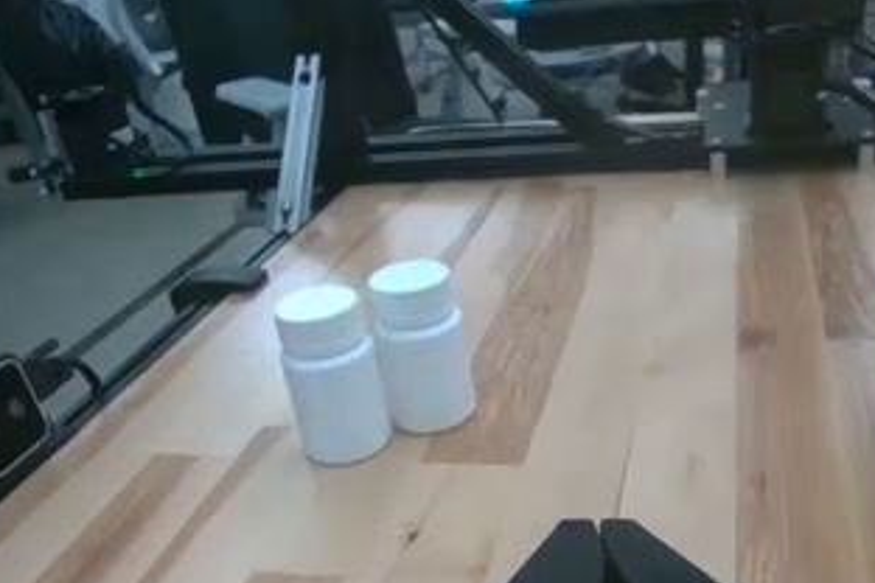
Prompt: How long is the bottle near column 329, row 348 at its longest point? In mm, please.
Response: approximately 78 mm

Prompt: What would you say the width of the bottle near column 329, row 348 is? In mm, please.
Response: approximately 37 mm

